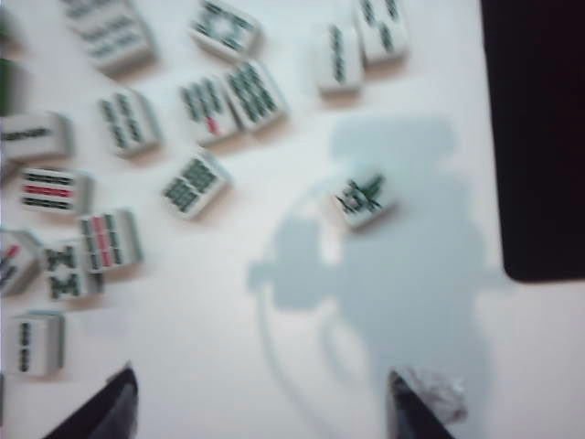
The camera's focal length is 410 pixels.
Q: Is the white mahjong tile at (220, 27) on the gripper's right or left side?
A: Left.
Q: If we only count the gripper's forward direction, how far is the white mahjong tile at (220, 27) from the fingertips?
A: 27.2 centimetres.
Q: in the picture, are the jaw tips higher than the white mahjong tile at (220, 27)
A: No.
